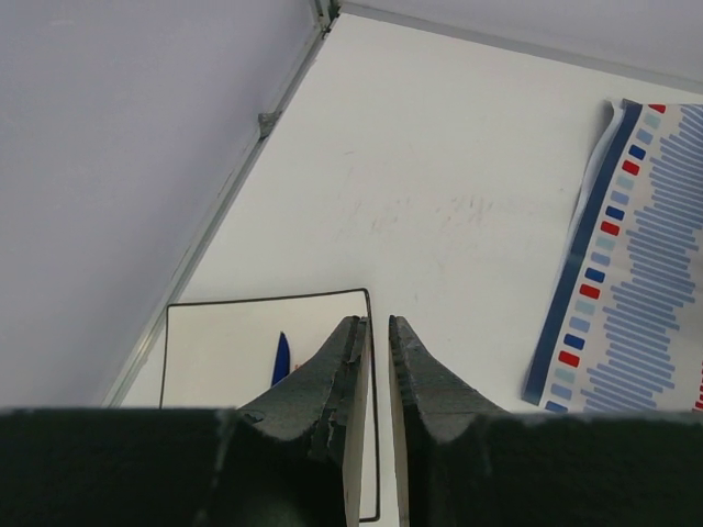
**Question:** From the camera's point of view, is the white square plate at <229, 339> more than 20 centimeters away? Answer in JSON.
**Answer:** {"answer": true}

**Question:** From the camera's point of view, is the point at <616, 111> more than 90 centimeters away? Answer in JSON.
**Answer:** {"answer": false}

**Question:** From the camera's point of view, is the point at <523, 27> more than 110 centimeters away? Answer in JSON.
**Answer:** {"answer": false}

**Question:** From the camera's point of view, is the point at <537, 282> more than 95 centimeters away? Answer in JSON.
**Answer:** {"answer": false}

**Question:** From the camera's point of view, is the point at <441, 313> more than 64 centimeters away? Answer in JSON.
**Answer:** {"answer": false}

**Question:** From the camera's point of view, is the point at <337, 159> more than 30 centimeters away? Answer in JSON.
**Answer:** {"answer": true}

